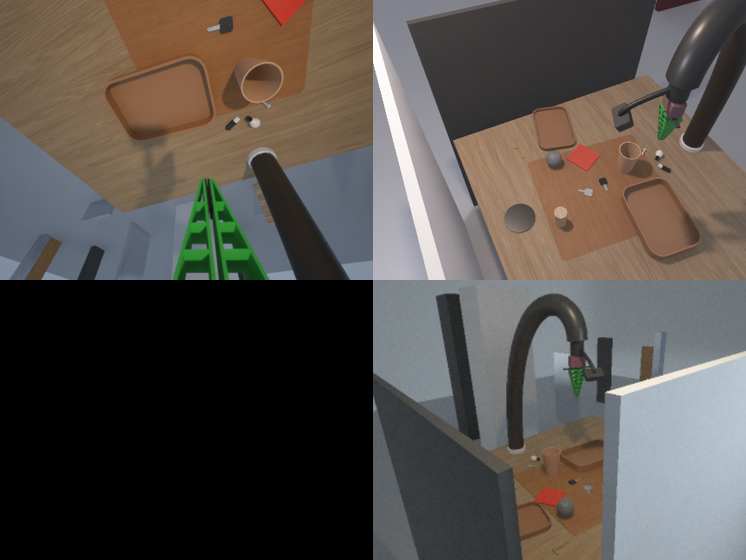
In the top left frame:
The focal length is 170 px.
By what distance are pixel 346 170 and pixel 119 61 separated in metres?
2.13

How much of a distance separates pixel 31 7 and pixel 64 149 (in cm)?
38.0

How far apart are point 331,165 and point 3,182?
3294mm

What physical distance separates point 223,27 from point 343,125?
0.45 m

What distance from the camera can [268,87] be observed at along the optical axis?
13.31 inches

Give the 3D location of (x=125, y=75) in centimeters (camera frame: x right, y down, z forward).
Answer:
(-13.9, -14.7, 37.7)

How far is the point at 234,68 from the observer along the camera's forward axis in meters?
0.39

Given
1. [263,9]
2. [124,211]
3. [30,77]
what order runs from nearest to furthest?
[263,9] → [30,77] → [124,211]

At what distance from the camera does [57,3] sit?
0.32 meters

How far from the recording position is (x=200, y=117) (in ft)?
1.53

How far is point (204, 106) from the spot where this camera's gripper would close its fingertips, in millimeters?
330

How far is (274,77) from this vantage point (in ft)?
1.06

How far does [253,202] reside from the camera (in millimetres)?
1908

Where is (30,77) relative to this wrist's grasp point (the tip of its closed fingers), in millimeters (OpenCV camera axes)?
(-403, -194, 263)

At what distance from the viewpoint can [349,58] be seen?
37.9 cm

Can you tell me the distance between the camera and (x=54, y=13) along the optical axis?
33.4cm

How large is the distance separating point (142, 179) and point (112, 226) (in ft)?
6.92

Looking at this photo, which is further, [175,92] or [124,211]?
[124,211]

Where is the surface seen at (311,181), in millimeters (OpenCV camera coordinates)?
(1282, 425, 1687)

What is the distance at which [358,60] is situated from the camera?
0.38m

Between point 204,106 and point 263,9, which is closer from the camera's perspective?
point 263,9

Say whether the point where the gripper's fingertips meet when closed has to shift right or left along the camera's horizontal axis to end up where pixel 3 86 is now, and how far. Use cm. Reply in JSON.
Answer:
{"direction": "left", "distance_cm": 48.6}

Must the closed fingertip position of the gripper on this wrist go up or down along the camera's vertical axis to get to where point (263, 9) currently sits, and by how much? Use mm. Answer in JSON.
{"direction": "up", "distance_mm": 297}

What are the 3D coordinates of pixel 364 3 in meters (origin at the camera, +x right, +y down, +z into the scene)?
(0.345, -0.265, 0.320)

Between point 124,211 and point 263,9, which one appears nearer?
point 263,9

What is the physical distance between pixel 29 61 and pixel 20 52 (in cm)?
2.1

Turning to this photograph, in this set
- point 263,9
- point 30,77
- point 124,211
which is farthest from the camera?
point 124,211
